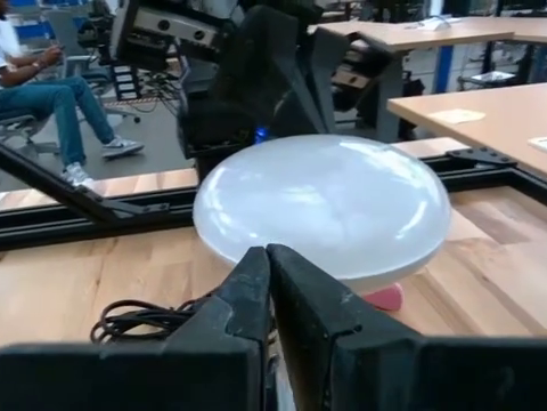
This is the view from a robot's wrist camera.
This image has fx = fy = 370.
depth to the surface at <511, 27>: 2121 mm
the surface at <507, 280> distance from viewpoint: 333 mm
line length the surface at <319, 377> to the surface at <511, 27>: 2612 mm
measured depth of the surface at <319, 377>: 68 mm
3D distance between the surface at <530, 53> and the surface at <319, 356>: 3217 mm
